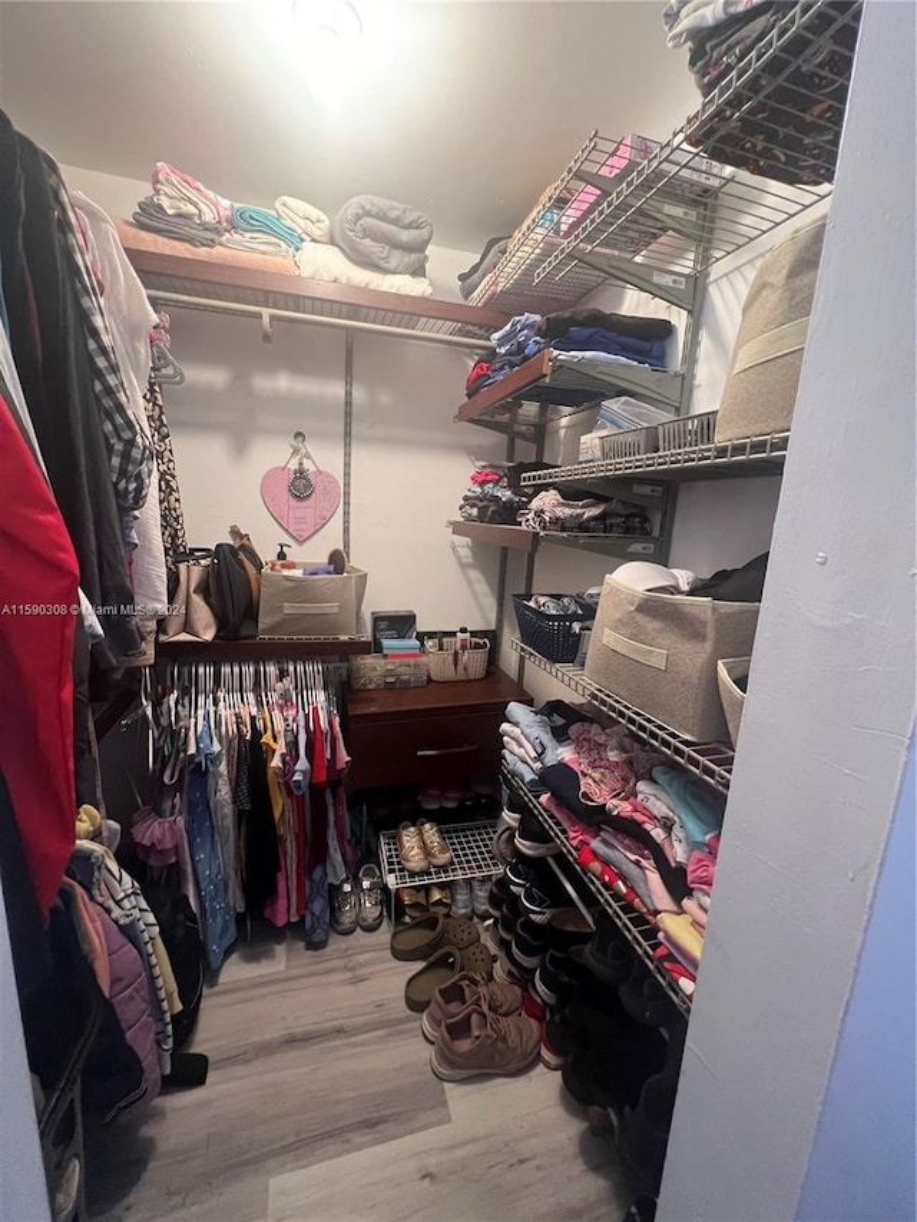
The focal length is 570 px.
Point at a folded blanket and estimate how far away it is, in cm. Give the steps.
Pixel: (354, 274)
Edges: (297, 257), (431, 292)
Size in the image = sqrt((431 - 297)^2 + (292 - 257)^2) = 138 px
Real size: about 42.6 cm
Distance = focal length * real size / size in the image = 570 * 42.6 / 138 = 176.0 cm
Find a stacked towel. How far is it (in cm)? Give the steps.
Pixel: (383, 235)
Edges: (335, 217), (426, 252)
Size in the image = sqrt((426 - 335)^2 + (252 - 217)^2) = 97 px
Real size: about 29.8 cm
Distance = focal length * real size / size in the image = 570 * 29.8 / 97 = 175.1 cm
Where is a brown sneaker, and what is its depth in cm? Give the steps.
Pixel: (485, 1043)
Edges: (430, 1055), (540, 1033)
Size in the image = sqrt((540 - 430)^2 + (1055 - 1033)^2) = 112 px
Real size: about 28.9 cm
Distance = focal length * real size / size in the image = 570 * 28.9 / 112 = 147.1 cm
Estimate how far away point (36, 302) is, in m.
1.05
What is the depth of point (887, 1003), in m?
0.67
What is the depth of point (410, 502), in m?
2.17
